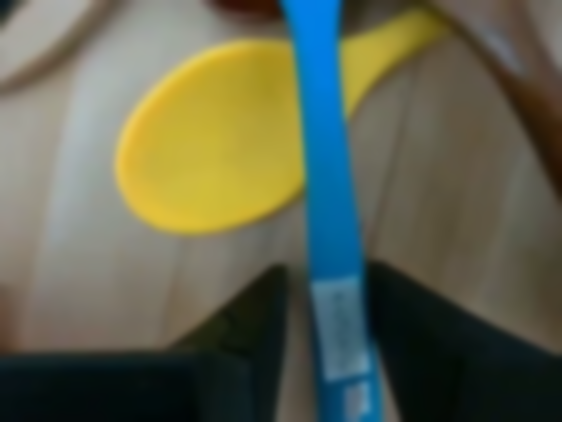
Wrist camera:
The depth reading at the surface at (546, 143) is 79 mm.
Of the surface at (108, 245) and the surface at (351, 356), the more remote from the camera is the surface at (108, 245).
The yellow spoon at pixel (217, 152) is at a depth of 100 mm.
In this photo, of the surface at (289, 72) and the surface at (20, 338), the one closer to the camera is the surface at (289, 72).
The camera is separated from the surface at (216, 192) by 101 mm.
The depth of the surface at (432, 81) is 104 mm.
